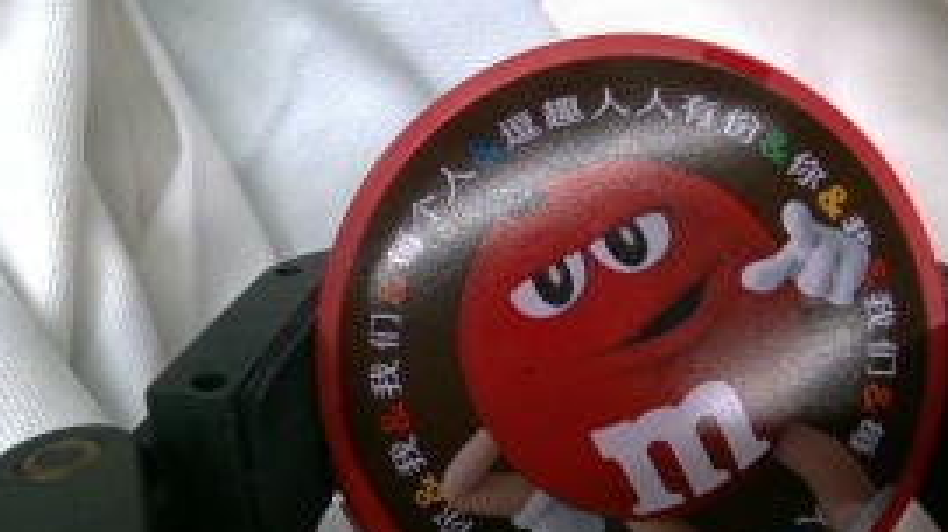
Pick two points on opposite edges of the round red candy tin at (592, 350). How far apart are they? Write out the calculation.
Actual size ≈ 5.6 cm
Opposite edges: (320, 350), (942, 350)
Size in pixels = 942 − 320 = 622 px
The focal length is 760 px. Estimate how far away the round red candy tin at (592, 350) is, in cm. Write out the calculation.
Depth = focal length × actual size ÷ size in pixels = 760 × 5.6 ÷ 622 = 6.8 cm
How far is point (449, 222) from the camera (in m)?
0.067
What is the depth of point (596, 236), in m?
0.066
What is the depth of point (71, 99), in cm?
11.6
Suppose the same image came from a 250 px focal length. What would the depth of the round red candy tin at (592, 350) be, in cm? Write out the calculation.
Depth = focal length × actual size ÷ size in pixels = 250 × 5.6 ÷ 622 = 2.3 cm
